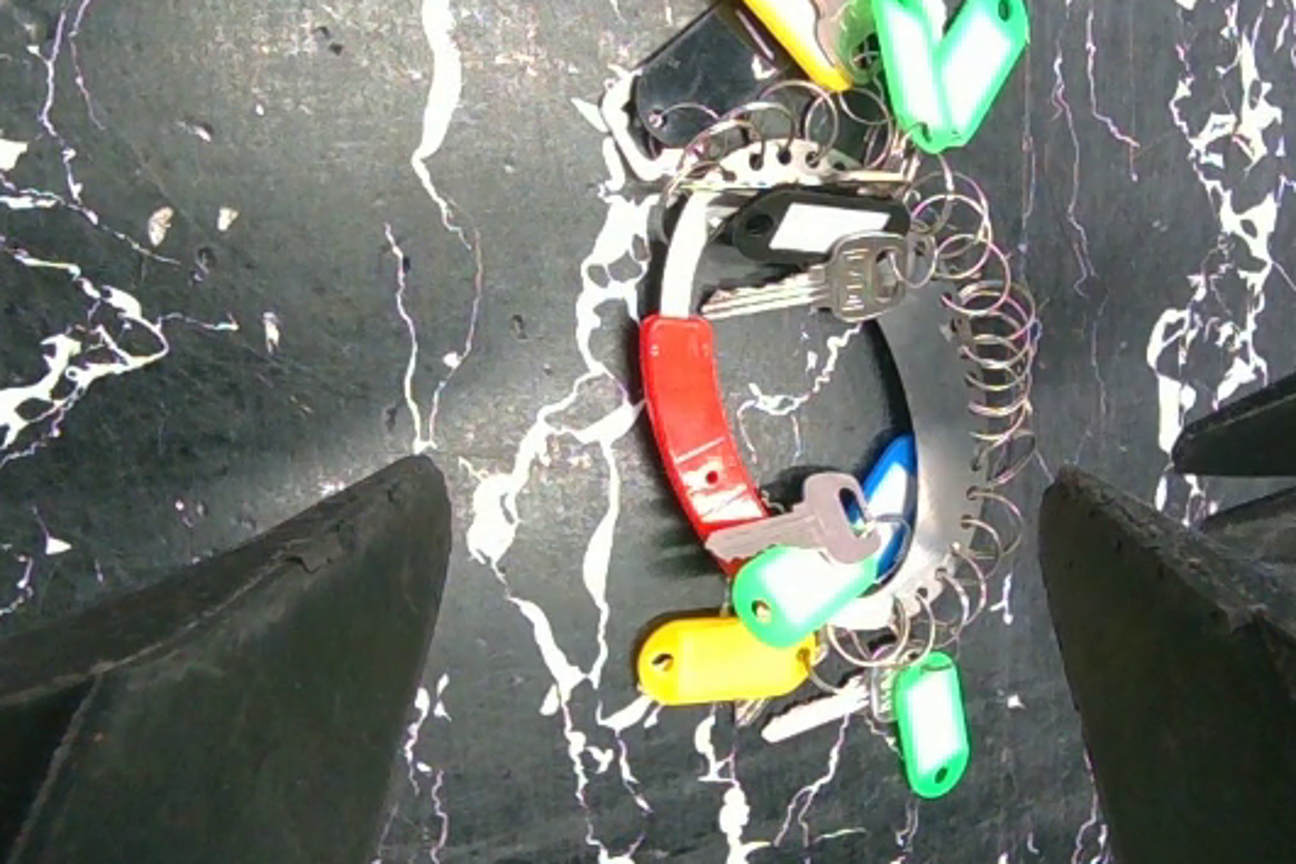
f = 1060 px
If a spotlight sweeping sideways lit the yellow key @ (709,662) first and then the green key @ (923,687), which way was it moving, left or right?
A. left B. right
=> B
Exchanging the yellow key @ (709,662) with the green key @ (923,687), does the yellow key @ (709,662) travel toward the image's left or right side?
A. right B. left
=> A
